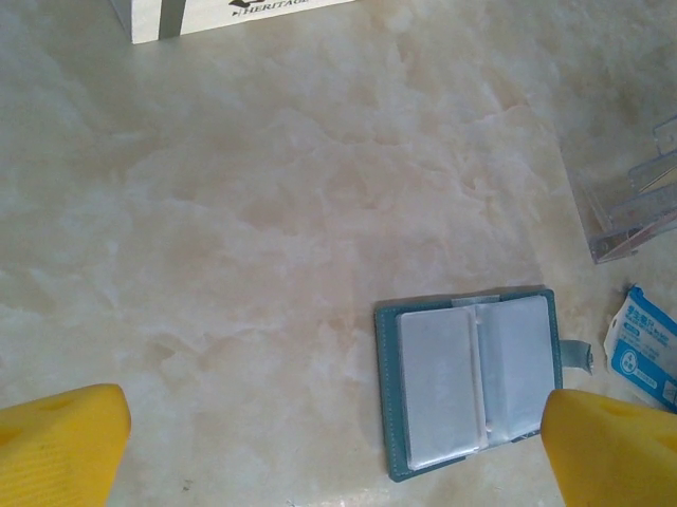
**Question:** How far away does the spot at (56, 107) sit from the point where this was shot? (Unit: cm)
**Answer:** Approximately 19.3 cm

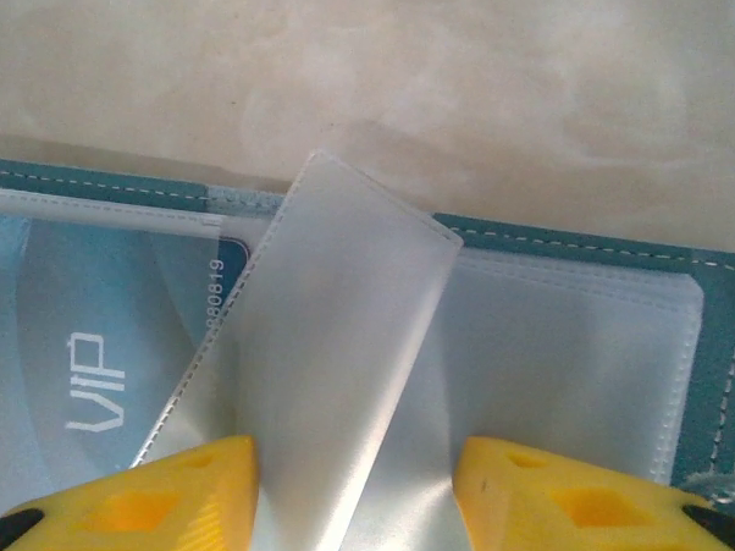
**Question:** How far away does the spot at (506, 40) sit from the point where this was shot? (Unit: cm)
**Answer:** Approximately 8.7 cm

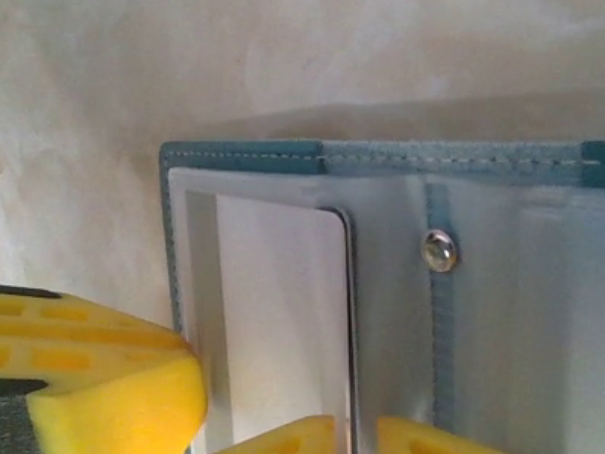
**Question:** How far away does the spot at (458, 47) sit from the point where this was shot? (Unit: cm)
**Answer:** Approximately 8.8 cm

